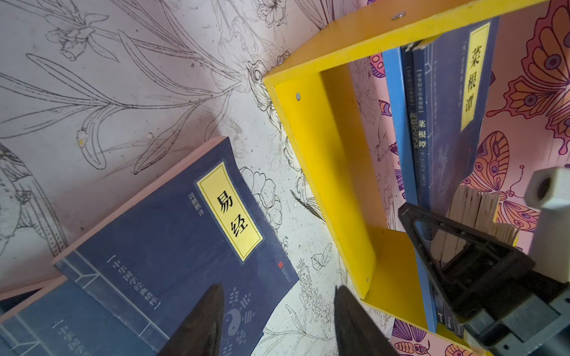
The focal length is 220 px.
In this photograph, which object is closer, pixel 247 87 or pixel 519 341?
pixel 519 341

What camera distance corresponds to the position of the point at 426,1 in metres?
0.181

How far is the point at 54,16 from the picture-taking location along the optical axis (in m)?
0.127

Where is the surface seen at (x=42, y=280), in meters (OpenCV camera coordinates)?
(-0.149, 0.059, 0.131)

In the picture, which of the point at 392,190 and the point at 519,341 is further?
the point at 392,190

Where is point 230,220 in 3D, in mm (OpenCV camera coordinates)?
(-51, 37, 204)

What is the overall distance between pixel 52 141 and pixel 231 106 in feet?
0.456

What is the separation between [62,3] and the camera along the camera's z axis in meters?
0.130

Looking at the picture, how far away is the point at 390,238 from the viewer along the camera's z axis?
1.926 ft

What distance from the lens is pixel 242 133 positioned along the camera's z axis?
239 mm

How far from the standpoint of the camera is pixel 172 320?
0.162m

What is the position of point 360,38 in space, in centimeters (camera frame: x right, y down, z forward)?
(6.5, -11.3, 19.0)

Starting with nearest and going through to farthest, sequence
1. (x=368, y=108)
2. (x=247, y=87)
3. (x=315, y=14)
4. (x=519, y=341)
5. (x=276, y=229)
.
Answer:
1. (x=519, y=341)
2. (x=247, y=87)
3. (x=276, y=229)
4. (x=315, y=14)
5. (x=368, y=108)

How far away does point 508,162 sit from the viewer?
55.3 centimetres

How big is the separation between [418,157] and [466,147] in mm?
110

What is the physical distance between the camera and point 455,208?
359 mm

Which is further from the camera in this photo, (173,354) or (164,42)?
(164,42)

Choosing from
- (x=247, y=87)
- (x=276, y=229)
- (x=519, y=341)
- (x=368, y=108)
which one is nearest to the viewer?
(x=519, y=341)

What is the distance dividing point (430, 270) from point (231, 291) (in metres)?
0.182

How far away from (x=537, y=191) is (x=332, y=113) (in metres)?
0.242

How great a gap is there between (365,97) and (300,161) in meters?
0.275

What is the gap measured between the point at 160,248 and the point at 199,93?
0.129 metres

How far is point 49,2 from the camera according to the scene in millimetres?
125
